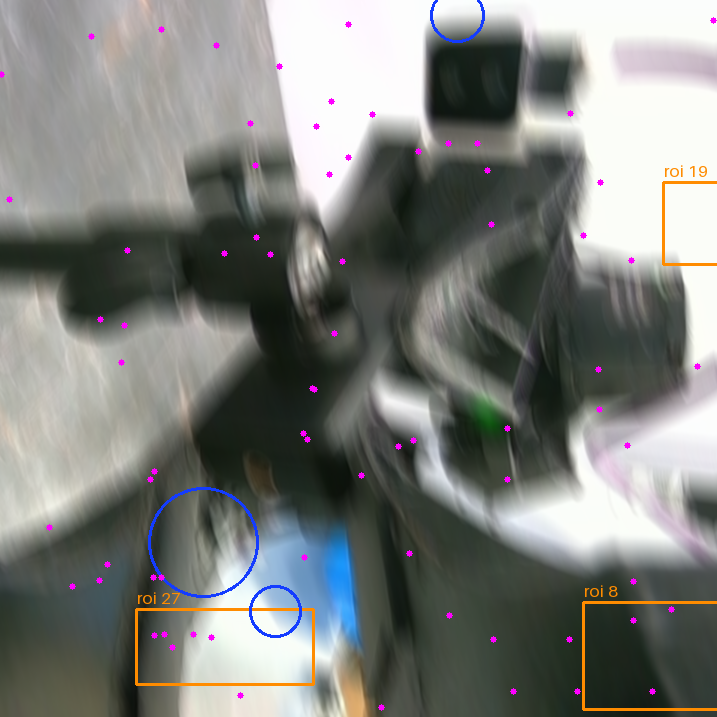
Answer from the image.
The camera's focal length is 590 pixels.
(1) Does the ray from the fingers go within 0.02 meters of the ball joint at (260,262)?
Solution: no
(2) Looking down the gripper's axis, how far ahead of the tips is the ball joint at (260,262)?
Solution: The forward offset of the ball joint at (260,262) from the gripper's fingertips along the tool axis is 0.017 meters.
